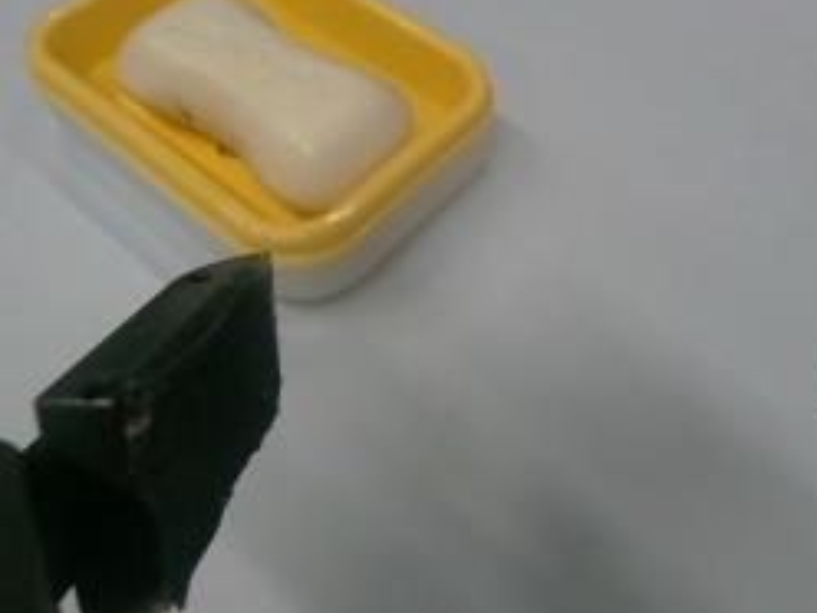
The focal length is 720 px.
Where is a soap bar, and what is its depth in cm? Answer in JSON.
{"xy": [308, 116], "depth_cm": 19.9}
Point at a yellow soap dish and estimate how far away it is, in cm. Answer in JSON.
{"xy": [327, 245], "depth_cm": 18.5}
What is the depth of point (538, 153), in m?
0.253
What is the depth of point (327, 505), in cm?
18.2
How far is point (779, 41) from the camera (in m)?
0.296
